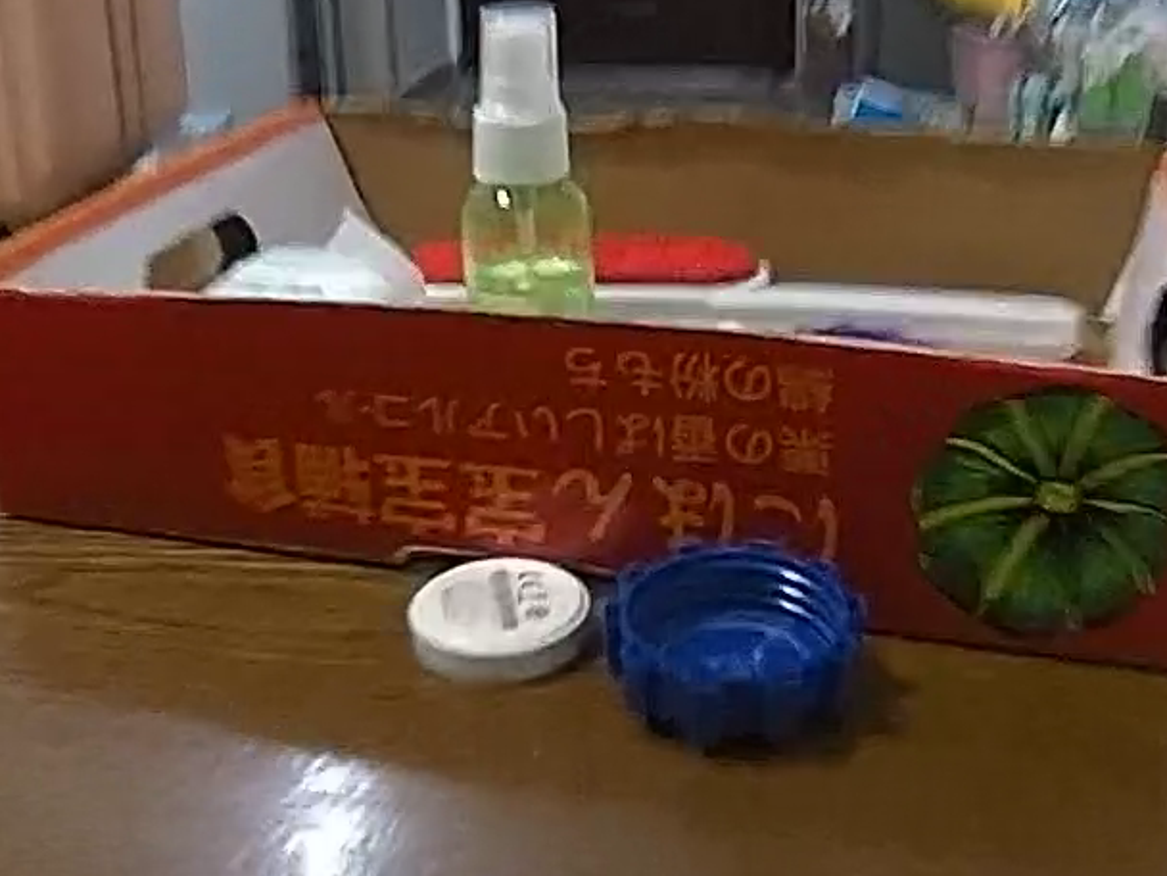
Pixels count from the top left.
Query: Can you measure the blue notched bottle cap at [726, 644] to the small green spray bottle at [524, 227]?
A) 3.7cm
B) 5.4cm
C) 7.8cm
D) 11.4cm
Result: D
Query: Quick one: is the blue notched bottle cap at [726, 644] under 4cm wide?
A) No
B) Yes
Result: A
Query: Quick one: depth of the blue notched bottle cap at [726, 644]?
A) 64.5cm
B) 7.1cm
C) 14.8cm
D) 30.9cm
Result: D
